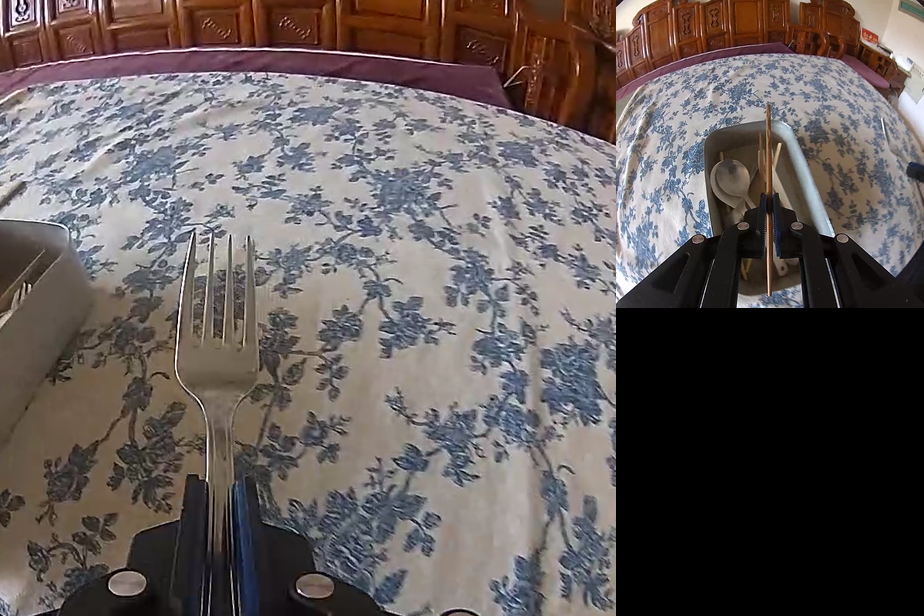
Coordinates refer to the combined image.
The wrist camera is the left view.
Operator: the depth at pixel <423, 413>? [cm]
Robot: 24.3 cm
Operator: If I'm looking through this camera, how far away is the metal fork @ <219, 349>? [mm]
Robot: 152 mm
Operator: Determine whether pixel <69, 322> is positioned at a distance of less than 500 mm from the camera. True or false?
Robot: True
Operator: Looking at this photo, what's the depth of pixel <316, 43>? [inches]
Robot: 44.7 in
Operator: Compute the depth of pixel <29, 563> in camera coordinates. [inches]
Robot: 6.7 in
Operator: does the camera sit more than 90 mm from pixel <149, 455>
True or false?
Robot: True
